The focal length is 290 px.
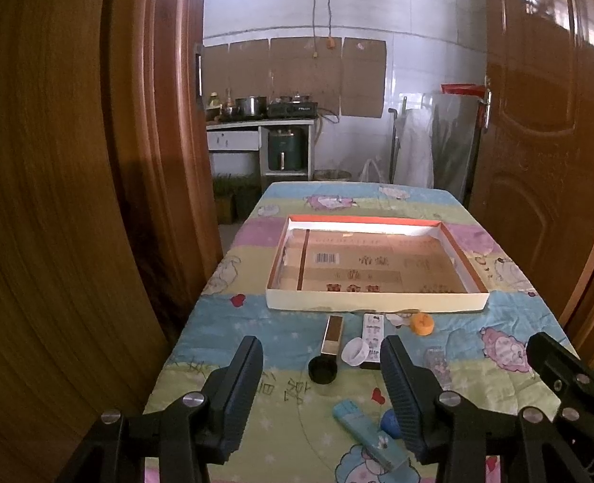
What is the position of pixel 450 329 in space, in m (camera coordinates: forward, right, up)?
(0.320, 0.192, -0.109)

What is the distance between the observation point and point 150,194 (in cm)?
31.6

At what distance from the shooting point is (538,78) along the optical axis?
0.580 meters

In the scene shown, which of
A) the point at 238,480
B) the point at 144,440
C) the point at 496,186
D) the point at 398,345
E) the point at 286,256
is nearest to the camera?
the point at 144,440

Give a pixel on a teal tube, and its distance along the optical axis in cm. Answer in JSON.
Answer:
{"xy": [369, 434], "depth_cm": 20.7}

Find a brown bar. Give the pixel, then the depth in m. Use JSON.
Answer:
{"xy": [332, 341], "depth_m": 0.301}

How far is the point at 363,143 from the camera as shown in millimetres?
2186

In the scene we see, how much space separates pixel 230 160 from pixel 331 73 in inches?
41.00

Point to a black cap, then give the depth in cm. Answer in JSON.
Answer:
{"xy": [322, 370], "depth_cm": 27.4}

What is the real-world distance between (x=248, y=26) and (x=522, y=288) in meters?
2.479

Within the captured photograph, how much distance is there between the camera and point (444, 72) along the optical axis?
1.855 meters

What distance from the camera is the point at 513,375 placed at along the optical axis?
0.793 ft

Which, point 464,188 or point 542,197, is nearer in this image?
point 542,197

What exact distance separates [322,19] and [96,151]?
2327mm

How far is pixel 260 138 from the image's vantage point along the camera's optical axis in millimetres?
1818

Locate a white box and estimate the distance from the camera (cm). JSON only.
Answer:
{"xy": [372, 339], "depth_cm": 30.8}

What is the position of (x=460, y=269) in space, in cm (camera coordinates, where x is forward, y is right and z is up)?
(41.8, 26.3, -4.2)

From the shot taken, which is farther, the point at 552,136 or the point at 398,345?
the point at 552,136

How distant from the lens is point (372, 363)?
0.915ft

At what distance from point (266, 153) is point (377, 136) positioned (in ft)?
2.931

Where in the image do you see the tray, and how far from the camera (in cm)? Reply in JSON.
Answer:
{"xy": [374, 303], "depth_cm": 35.0}

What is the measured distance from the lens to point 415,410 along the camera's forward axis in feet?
0.223
